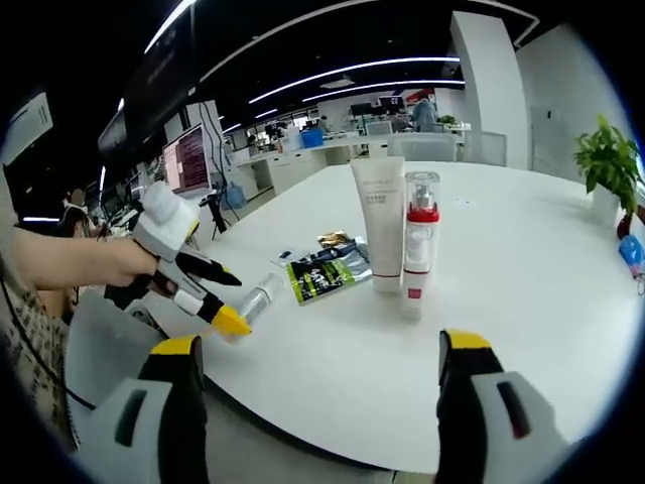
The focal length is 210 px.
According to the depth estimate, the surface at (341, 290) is 12.5 inches from the camera.
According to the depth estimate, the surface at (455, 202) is 19.4 inches from the camera.
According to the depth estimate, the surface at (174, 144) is 24.0 inches from the camera.
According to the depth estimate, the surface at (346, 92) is 185.0 inches from the camera.
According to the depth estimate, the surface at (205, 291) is 8.6 inches from the camera.
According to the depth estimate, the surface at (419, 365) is 7.2 inches from the camera.
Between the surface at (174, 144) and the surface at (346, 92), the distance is 222.5 inches.
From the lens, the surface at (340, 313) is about 11.0 inches away.
